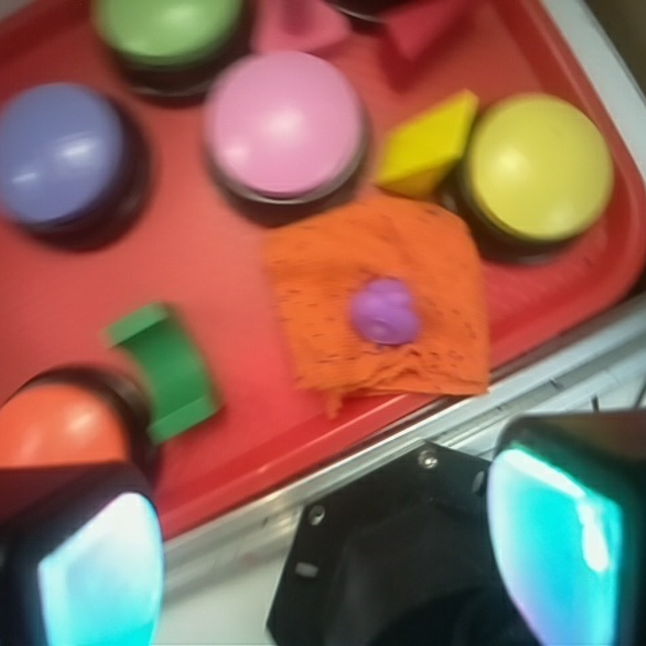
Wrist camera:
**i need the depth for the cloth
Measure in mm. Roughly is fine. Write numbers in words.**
Two hundred fourteen millimetres.

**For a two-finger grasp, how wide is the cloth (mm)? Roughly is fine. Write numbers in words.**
Ninety-eight millimetres.

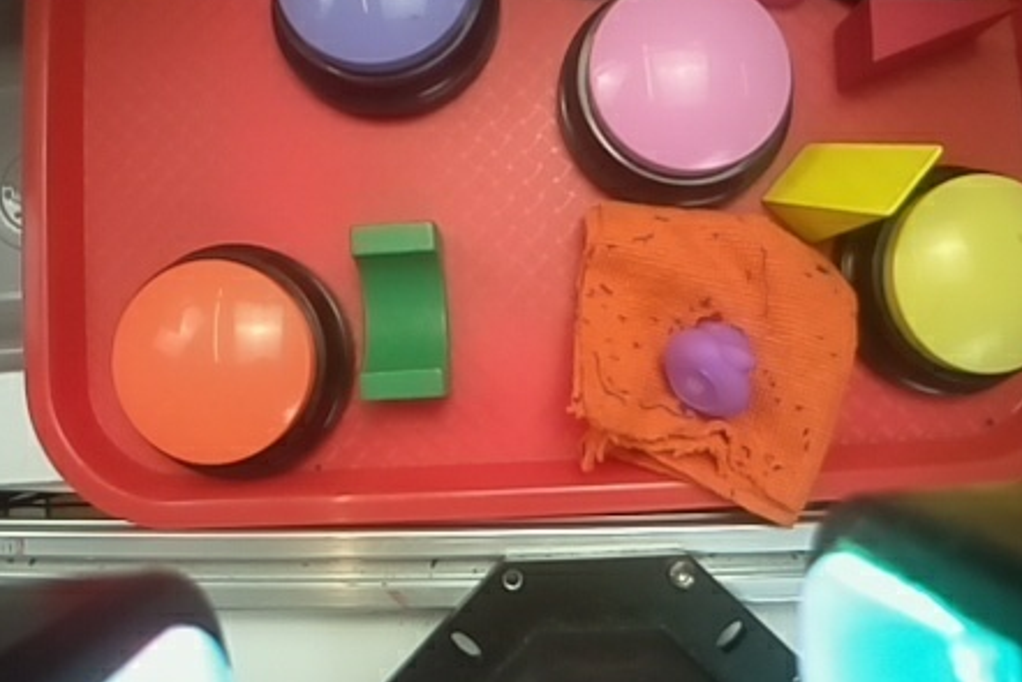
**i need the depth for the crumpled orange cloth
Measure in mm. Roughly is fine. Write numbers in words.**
Two hundred sixty-six millimetres.

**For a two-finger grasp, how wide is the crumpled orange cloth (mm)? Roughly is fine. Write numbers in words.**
One hundred millimetres.

